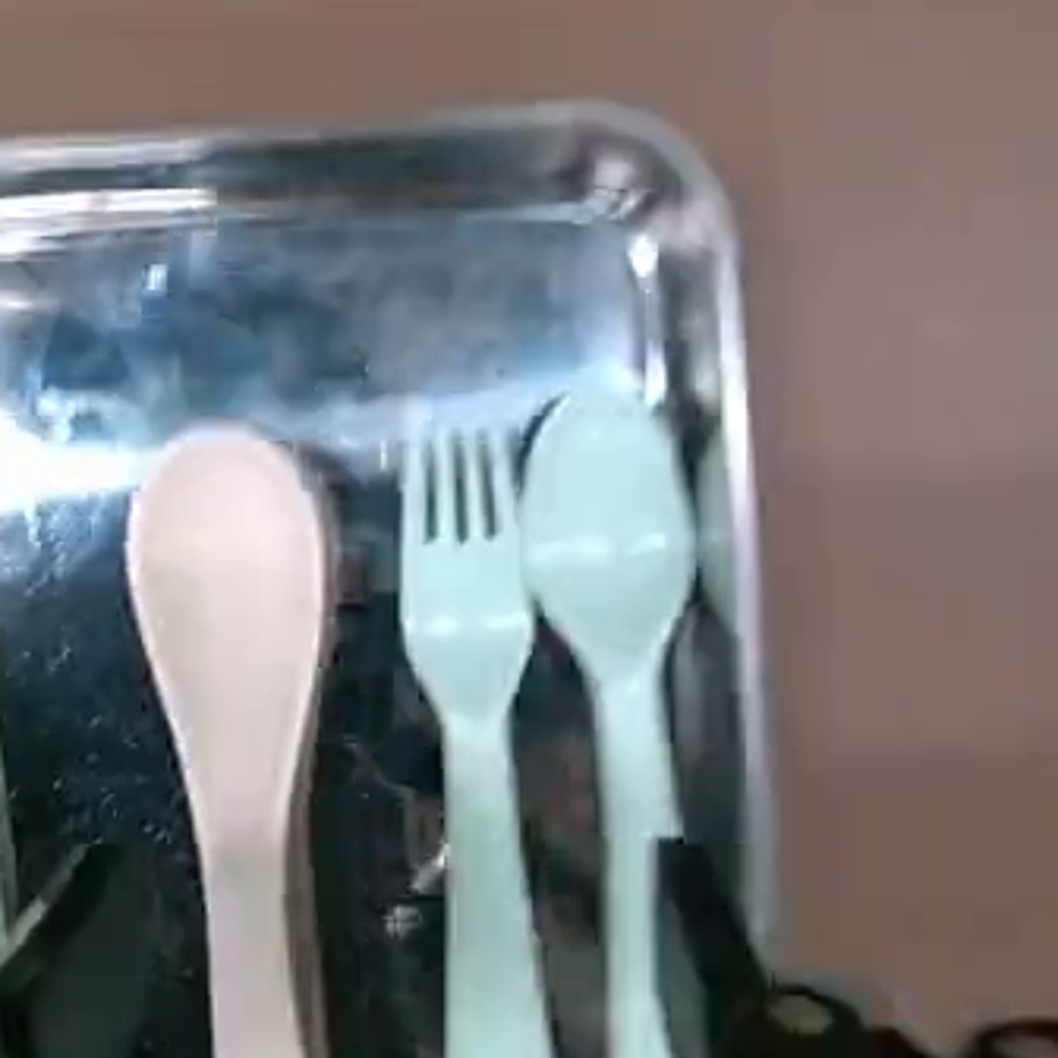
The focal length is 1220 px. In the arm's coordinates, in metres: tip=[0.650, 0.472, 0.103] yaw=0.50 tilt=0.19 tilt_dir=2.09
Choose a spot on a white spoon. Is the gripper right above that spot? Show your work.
White spoon: at (228, 533)
Spot straight below the gripper: (433, 757)
Gap right in the picture ≈ -0.039 m
Gap up in the picture ≈ 0.044 m
Picture right, in the arm's axes = (cos(yaw), sin(yaw)) = (cos(0.50), sin(0.50)) = (0.878, 0.479)
Picture up, in the arm's axes = (-sin(yaw), cos(yaw)) = (-0.479, 0.878)
Move = gap right × picture right + gap up × picture up = -0.039 × (0.878, 0.479) + 0.044 × (-0.479, 0.878) = (-0.055, 0.020) m
Target = tip + move = (0.650, 0.472) + (-0.055, 0.020) = (0.595, 0.492) m
Length of the move = √((-0.055)² + 0.020²) = 0.059 m
Lined up (within 0.02 m)? 0.059 ≥ 0.02, so no
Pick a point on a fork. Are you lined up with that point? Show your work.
Fork: at (464, 606)
Spot straight below the gripper: (433, 757)
Gap right in the picture ≈ 0.006 m
Gap up in the picture ≈ 0.028 m
Picture right, in the arm's axes = (cos(yaw), sin(yaw)) = (cos(0.50), sin(0.50)) = (0.878, 0.479)
Picture up, in the arm's axes = (-sin(yaw), cos(yaw)) = (-0.479, 0.878)
Move = gap right × picture right + gap up × picture up = 0.006 × (0.878, 0.479) + 0.028 × (-0.479, 0.878) = (-0.008, 0.027) m
Target = tip + move = (0.650, 0.472) + (-0.008, 0.027) = (0.642, 0.499) m
Length of the move = √((-0.008)² + 0.027²) = 0.028 m
Lined up (within 0.02 m)? 0.028 ≥ 0.02, so no
